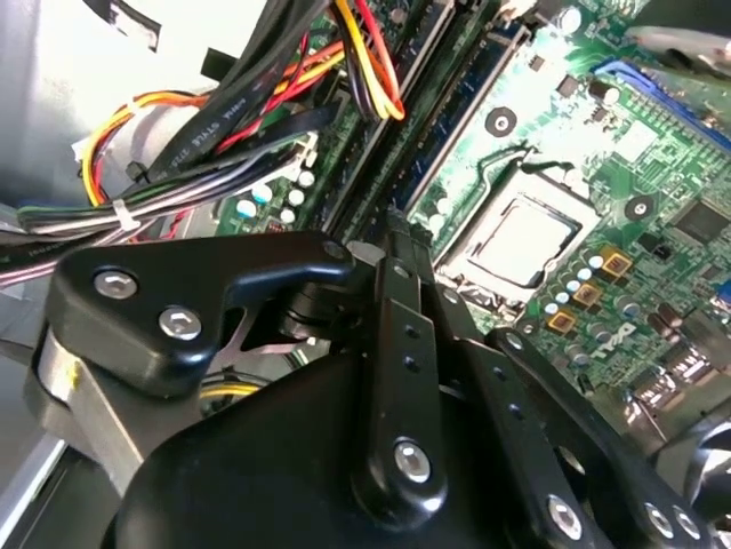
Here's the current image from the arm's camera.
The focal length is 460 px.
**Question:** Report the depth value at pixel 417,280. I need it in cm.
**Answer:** 12.1 centimetres

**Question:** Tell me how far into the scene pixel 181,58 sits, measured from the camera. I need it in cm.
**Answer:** 11.6 centimetres

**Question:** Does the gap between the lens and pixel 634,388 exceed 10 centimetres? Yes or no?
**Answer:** Yes

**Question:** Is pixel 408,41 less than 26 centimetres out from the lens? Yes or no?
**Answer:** Yes

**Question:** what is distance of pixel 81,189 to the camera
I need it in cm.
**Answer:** 20.1 centimetres

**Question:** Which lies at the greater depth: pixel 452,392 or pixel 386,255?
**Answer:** Pixel 386,255

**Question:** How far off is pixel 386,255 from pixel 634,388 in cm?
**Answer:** 19.6 centimetres

